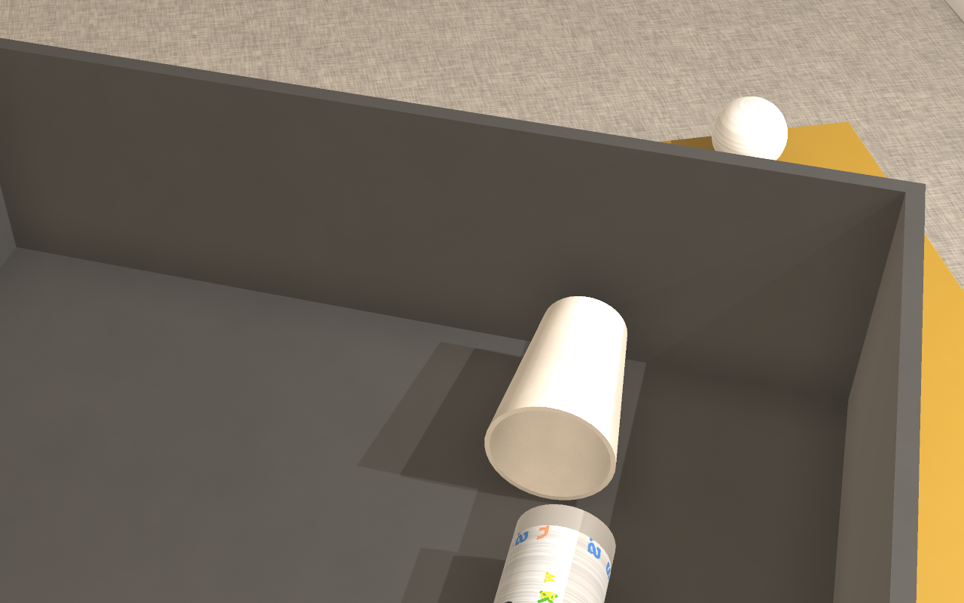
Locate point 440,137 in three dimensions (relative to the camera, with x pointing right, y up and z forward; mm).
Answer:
(-25, 98, 853)

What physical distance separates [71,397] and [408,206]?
24.4 centimetres

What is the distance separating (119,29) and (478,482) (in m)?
2.007

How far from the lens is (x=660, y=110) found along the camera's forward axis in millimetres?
2488

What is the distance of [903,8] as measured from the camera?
2762mm

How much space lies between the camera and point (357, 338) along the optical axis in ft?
3.099

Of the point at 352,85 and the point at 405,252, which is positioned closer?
the point at 405,252

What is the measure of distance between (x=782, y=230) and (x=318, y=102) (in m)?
0.286

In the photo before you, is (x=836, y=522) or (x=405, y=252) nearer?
(x=836, y=522)

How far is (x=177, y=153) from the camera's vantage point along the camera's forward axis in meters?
0.912

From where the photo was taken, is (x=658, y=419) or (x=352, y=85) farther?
(x=352, y=85)

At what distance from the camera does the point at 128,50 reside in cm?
259.3

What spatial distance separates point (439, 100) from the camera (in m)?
2.496

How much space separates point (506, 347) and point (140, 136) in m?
0.272

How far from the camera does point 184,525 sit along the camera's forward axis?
825mm

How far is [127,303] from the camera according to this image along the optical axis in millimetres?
965

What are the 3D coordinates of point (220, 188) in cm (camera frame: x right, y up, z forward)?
(-16.9, 7.3, 92.3)
